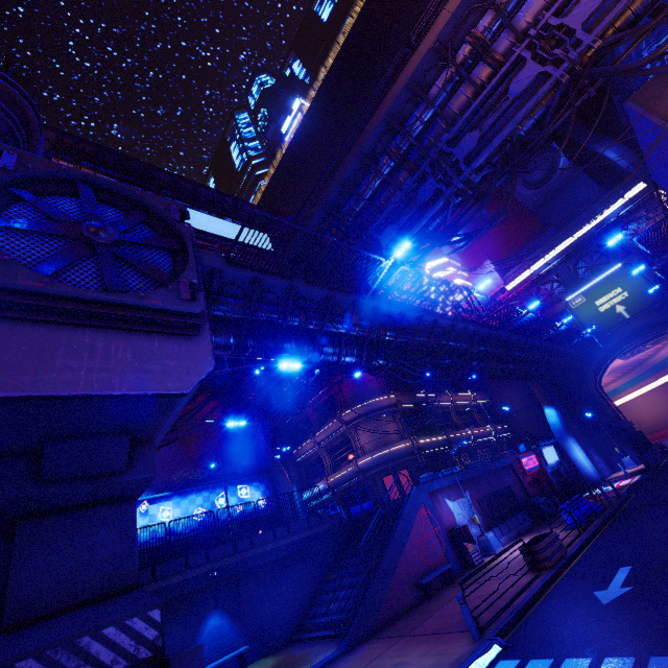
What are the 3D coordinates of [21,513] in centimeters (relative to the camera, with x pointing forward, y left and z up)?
(687, 643, -368)

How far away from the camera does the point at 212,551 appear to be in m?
17.6

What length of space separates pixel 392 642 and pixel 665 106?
21345 millimetres

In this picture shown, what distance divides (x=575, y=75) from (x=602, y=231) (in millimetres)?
38048

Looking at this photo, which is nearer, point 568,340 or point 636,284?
point 568,340

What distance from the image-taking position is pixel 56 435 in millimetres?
7176

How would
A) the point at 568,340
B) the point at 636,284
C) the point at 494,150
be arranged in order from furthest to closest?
the point at 636,284 > the point at 568,340 > the point at 494,150

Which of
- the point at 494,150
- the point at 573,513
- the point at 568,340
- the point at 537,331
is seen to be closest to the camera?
the point at 494,150

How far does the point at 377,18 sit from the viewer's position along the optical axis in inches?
2233

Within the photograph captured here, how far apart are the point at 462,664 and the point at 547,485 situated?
27.3m

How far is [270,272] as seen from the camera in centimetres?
1255

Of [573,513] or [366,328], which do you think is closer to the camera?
[366,328]

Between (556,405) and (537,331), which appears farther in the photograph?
(556,405)

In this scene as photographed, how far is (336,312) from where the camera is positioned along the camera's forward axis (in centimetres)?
1576

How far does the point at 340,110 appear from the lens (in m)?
63.8

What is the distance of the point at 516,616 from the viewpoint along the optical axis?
33.3 feet

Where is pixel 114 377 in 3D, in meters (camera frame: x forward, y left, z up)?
(6.70, 4.41, -0.87)

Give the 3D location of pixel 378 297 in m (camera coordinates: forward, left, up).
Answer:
(16.38, -2.17, 1.77)

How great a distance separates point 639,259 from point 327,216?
124 ft

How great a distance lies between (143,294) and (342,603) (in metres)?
17.1

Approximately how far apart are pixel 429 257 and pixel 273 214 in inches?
1044

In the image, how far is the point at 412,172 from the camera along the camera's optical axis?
1658 centimetres

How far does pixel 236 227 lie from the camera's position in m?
46.3
